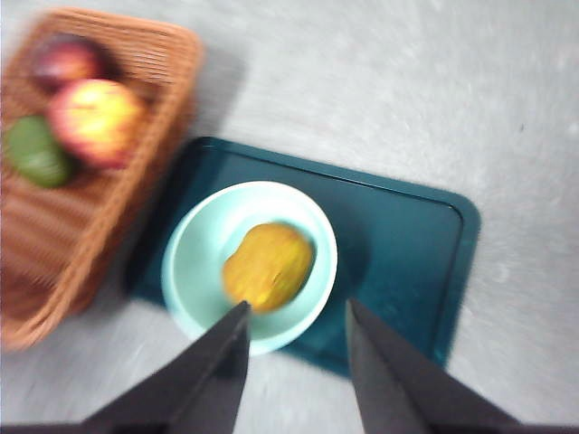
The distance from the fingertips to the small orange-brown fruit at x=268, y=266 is 16.1 cm.
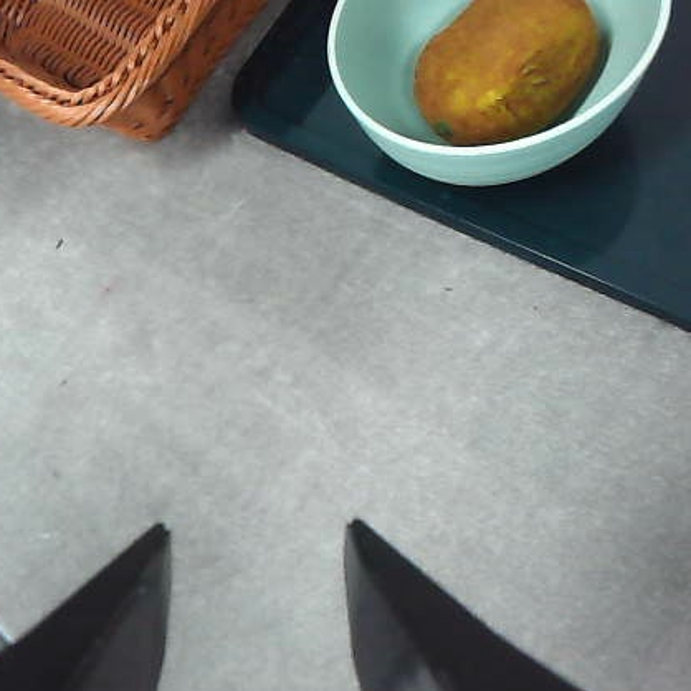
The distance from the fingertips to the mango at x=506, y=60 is 23.1 cm.
